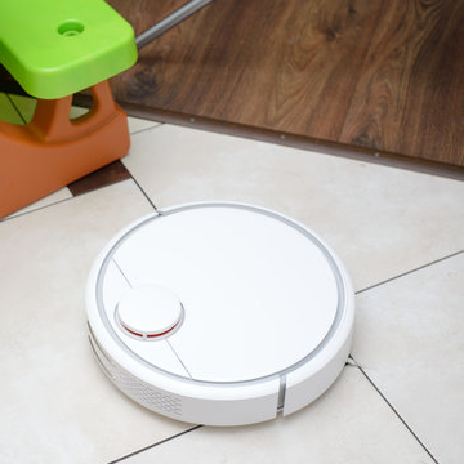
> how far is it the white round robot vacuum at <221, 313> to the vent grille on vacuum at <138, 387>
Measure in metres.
Between the white round robot vacuum at <221, 313> and the vent grille on vacuum at <138, 387>, the distance is 0.14 meters.
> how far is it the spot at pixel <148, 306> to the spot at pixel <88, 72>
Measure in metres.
Between the spot at pixel <148, 306> and the spot at pixel <88, 72>, the distance is 0.36 meters.
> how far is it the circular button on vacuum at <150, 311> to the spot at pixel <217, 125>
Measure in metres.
Between the circular button on vacuum at <150, 311> and the spot at pixel <217, 125>, the distance is 0.53 meters.
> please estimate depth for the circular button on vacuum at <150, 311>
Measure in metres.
Judging by eye, the circular button on vacuum at <150, 311> is 1.53 meters from the camera.
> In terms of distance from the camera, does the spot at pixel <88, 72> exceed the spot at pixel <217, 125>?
nope
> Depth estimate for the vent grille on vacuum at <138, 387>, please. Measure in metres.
The camera sees the vent grille on vacuum at <138, 387> at a depth of 1.51 meters.
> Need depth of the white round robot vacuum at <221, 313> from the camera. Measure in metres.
Measured from the camera, the white round robot vacuum at <221, 313> is 1.54 meters away.
